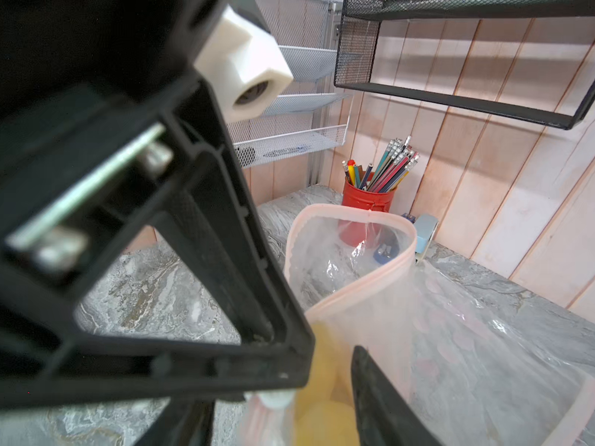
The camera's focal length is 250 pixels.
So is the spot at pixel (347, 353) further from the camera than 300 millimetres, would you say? No.
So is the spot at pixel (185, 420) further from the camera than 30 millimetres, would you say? Yes.
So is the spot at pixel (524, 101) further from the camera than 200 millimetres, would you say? Yes.
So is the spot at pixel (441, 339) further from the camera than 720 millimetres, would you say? No.
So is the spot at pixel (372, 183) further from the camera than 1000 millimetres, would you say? No.
